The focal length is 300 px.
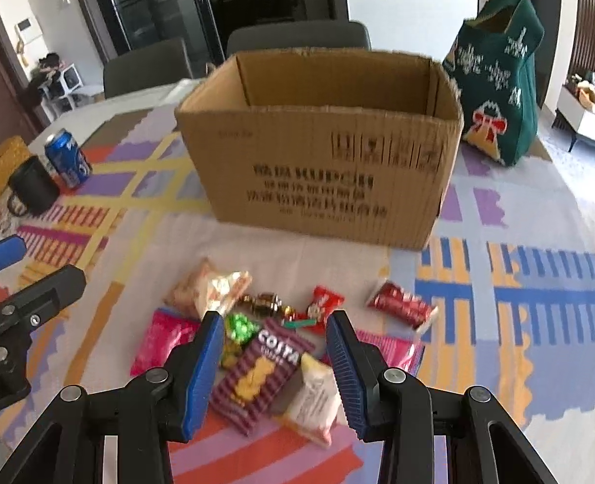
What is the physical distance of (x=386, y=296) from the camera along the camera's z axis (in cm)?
24.8

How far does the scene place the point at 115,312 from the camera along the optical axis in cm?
28.1

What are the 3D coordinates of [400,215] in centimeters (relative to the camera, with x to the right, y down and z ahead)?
(9.1, -2.3, 25.3)

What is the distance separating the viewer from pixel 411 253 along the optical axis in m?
0.289

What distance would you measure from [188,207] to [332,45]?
541mm

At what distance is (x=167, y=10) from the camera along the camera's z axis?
4.030 feet

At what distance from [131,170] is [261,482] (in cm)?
48.8

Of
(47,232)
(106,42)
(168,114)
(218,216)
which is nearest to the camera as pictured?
(218,216)

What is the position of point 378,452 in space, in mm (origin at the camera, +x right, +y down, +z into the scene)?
(65, 160, 183)

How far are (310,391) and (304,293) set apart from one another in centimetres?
10.2

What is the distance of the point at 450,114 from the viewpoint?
0.669 ft

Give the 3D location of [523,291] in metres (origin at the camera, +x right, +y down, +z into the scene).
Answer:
(0.234, 0.051, 0.243)

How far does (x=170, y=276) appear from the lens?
0.998 ft

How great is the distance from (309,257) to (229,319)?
0.350 ft

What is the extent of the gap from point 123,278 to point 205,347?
279 millimetres

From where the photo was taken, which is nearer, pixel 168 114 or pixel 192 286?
pixel 192 286

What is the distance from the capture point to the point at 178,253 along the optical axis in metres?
0.323

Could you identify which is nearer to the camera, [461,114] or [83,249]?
[461,114]

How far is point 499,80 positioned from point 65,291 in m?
0.466

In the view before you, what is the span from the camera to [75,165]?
420 mm

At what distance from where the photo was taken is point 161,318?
10.02 inches

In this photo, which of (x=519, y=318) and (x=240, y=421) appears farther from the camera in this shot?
(x=519, y=318)

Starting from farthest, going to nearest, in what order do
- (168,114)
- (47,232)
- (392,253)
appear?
(168,114) > (47,232) > (392,253)
